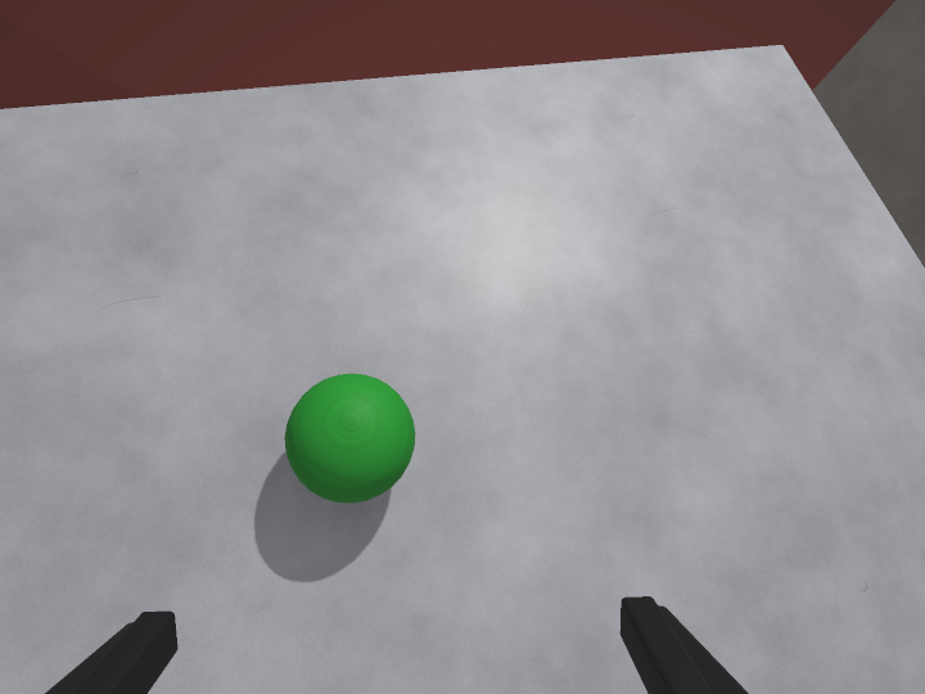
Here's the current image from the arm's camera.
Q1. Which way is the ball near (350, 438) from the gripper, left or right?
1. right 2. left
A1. 2

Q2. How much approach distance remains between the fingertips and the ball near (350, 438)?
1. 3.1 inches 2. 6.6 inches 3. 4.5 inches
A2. 3

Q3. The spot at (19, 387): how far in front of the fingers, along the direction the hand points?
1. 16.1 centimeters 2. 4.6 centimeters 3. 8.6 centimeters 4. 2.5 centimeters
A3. 1

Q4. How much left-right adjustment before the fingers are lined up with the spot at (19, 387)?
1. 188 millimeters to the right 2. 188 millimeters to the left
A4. 2

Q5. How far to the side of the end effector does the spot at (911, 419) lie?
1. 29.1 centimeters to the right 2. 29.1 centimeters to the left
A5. 1

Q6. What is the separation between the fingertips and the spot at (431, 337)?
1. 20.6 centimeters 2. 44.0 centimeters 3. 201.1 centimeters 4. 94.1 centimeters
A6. 1

